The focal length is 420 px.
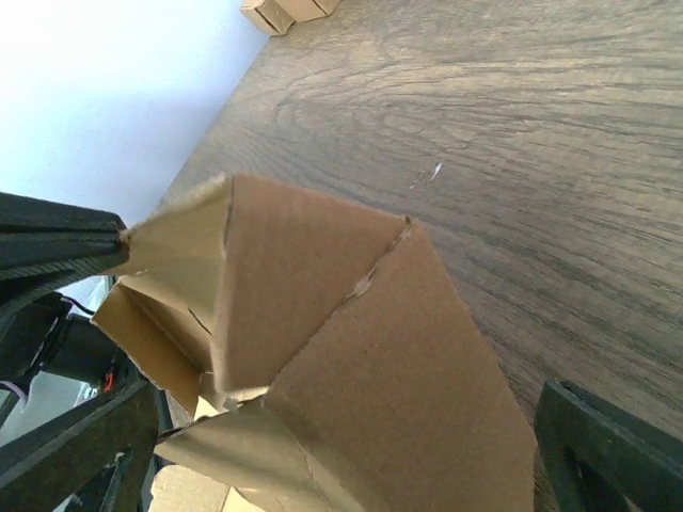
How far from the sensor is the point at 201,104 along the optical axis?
683 millimetres

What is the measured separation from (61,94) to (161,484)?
571 millimetres

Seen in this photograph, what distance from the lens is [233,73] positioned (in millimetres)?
689

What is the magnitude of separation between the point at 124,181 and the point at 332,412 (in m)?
0.697

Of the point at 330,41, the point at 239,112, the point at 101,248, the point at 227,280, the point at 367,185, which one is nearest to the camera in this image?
the point at 227,280

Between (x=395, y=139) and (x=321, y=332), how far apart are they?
22.7 centimetres

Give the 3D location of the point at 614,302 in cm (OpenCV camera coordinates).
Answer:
(10.0, 1.7, 15.0)

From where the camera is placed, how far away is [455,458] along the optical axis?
0.341 ft

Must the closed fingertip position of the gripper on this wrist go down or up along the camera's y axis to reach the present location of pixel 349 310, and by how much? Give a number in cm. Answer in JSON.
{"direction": "up", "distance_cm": 2.2}

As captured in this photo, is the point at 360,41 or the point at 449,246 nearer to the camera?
the point at 449,246

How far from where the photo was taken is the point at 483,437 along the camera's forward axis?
4.40 inches

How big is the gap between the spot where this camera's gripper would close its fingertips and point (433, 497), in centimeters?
3.1

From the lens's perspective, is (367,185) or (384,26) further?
(384,26)

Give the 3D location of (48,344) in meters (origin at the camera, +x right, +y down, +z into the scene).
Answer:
(-0.279, 0.084, 0.395)

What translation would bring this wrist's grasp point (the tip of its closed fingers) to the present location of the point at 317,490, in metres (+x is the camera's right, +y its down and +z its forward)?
(-0.007, 0.020, 0.001)

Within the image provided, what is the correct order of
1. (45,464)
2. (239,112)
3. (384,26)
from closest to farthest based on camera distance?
(45,464), (384,26), (239,112)

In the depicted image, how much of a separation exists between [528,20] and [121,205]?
643 mm

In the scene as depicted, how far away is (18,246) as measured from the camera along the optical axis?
110 millimetres

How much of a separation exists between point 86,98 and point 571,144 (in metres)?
0.661

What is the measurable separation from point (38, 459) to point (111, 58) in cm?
69.5

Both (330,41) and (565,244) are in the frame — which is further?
(330,41)

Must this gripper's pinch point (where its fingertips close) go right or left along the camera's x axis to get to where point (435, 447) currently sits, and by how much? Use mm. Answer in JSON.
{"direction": "right", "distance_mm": 22}

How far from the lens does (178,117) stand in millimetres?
674

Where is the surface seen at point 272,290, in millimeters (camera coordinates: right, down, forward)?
(-14, 7, 88)

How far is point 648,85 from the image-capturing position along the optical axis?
17.8 cm

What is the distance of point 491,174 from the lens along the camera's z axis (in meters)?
0.216

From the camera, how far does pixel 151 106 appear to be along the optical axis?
0.650 metres
